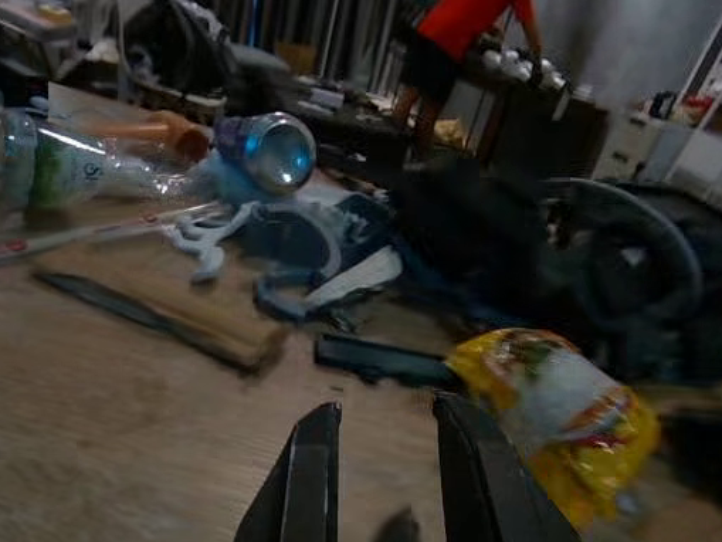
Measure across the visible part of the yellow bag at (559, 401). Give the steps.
True size ≈ 8.8 cm
Edges: (504, 330), (625, 485)
Size in the image = √((625 − 504)² + (485 − 330)²) = 197 px
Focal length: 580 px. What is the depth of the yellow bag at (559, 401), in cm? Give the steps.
Distance from the camera = focal length × true size ÷ size in the image = 580 × 8.8 ÷ 197 = 25.9 cm
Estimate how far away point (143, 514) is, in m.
0.198
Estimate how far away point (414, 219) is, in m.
0.404
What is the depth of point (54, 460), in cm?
20.8
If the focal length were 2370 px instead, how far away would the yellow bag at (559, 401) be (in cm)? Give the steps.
Distance from the camera = focal length × true size ÷ size in the image = 2370 × 8.8 ÷ 197 = 105.9 cm
